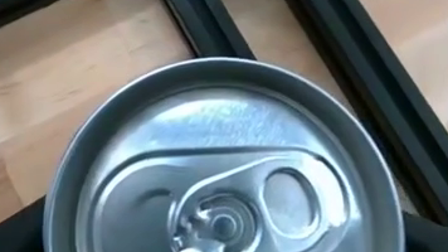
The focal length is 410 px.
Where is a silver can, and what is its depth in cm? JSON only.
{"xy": [224, 218], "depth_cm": 7.2}
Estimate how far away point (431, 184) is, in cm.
16.3
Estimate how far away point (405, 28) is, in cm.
19.1
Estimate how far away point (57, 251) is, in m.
0.071
